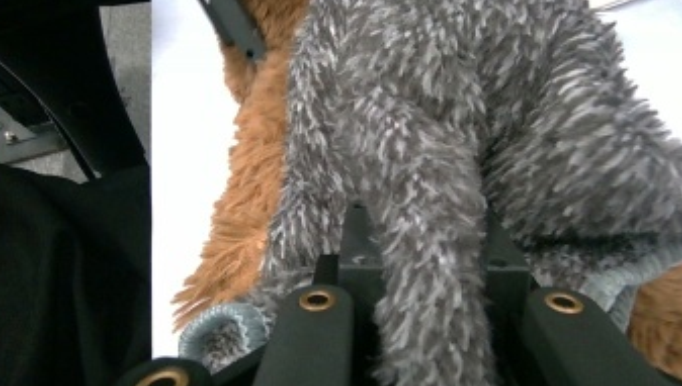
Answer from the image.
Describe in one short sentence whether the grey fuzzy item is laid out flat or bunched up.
The grey fuzzy item is bunched up into thick folds.

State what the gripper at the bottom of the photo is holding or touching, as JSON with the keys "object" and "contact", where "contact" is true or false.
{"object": "grey fuzzy fabric", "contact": true}

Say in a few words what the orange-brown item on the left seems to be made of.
Shaggy faux fur or plush fabric

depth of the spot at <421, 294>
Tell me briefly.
The distance from the camera to the spot at <421, 294> is 0.070 m.

